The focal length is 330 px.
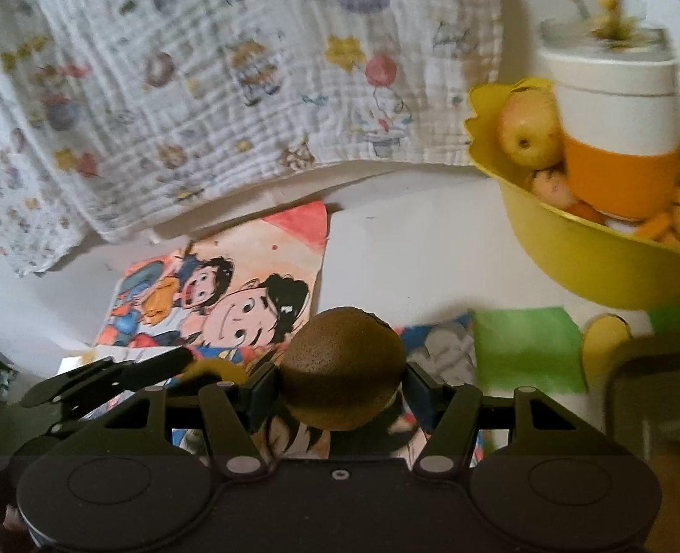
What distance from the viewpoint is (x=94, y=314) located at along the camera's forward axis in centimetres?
62.6

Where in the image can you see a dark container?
(650, 405)

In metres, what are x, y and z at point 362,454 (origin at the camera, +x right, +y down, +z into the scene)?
(0.013, 0.105, 0.174)

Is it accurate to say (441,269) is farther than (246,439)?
Yes

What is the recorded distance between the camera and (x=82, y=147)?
242 mm

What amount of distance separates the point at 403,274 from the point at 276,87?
0.182 meters

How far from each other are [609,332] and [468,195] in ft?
0.578

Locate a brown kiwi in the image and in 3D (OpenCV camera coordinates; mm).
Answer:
[344,368], at (2, 35, 123)

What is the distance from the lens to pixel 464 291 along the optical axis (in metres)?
0.221

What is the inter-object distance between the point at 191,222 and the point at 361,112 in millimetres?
236

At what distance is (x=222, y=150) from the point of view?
276mm

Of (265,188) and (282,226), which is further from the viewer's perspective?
(282,226)

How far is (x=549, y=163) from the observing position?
174mm

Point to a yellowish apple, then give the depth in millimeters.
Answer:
(529,130), 165 millimeters

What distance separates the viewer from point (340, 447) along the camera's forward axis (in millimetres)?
181

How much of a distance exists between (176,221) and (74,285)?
43.1 cm

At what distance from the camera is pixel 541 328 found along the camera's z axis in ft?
0.584

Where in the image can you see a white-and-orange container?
(615, 132)

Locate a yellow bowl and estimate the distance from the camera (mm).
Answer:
(570, 260), 143 mm

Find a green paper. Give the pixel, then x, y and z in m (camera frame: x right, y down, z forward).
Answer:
[526,348], at (0.115, 0.043, 0.174)

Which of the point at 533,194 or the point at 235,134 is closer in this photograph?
the point at 533,194

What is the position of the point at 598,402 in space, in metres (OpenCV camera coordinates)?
(0.141, 0.067, 0.127)

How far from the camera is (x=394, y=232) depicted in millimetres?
289
